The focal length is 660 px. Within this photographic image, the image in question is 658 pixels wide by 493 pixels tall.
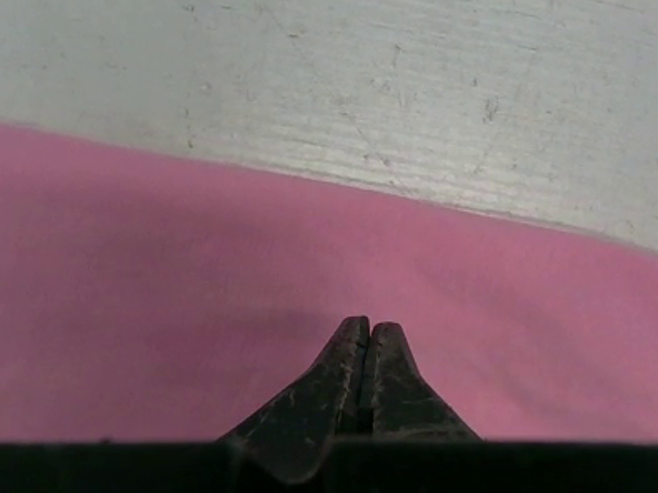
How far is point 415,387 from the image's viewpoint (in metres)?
0.100

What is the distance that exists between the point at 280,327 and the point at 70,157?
73mm

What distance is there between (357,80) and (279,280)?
0.062 meters

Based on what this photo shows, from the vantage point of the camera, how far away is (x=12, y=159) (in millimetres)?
184

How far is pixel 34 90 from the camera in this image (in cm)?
18.4

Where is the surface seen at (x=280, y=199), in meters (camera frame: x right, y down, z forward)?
(-0.013, -0.013, 0.190)

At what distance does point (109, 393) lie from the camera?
0.185 m

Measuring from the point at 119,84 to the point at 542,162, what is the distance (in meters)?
0.125

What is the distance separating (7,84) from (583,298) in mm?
176

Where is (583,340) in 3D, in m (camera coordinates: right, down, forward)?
(0.080, 0.030, 0.197)

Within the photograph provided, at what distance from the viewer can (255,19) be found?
0.189 m

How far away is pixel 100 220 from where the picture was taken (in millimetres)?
186

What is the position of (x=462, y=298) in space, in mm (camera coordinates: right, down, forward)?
(40, 16, 194)

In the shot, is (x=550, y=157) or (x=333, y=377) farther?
(x=550, y=157)

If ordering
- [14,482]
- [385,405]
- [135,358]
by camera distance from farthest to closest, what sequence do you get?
[135,358], [385,405], [14,482]

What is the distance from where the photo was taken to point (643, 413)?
0.201 metres

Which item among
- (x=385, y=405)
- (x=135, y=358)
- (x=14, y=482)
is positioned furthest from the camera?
(x=135, y=358)

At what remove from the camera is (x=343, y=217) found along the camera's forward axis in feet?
0.629

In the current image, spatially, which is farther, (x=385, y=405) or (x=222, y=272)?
(x=222, y=272)

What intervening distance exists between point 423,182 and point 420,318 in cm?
4.1

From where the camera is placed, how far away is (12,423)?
7.19 inches

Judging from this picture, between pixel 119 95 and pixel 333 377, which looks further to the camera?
pixel 119 95
